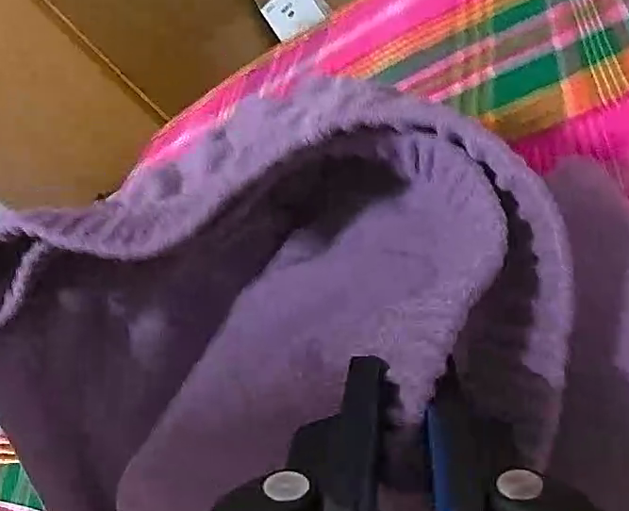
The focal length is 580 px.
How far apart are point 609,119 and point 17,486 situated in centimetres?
49.7

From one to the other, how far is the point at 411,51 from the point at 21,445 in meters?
0.334

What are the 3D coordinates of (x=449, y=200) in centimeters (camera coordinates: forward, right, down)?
(15.3, 3.6, -1.5)

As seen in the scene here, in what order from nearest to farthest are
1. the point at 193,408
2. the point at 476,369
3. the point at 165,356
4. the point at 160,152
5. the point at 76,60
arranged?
the point at 476,369 → the point at 193,408 → the point at 165,356 → the point at 160,152 → the point at 76,60

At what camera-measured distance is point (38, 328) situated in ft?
0.606

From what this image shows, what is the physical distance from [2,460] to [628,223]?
1.785 feet

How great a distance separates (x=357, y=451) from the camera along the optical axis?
3.58 inches

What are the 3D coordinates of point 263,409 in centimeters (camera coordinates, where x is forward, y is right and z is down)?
(15.9, -1.5, 4.3)

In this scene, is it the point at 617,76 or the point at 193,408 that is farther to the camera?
the point at 617,76

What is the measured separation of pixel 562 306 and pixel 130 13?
1189 mm

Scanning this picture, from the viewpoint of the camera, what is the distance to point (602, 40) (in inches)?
9.76

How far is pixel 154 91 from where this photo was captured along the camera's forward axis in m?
1.122

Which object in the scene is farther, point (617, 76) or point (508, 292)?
point (617, 76)

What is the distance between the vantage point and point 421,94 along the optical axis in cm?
33.2

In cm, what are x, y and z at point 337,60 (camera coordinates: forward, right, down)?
(45.7, 1.6, -15.9)

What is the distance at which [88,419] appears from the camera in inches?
7.50

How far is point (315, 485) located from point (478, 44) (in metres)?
0.307

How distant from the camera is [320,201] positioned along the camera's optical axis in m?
0.186

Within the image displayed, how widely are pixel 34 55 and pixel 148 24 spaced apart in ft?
0.840

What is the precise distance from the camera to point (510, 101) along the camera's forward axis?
0.885 ft

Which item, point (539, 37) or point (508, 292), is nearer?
point (508, 292)

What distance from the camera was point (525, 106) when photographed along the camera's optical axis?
0.259m

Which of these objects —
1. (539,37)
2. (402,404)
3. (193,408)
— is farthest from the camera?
(539,37)
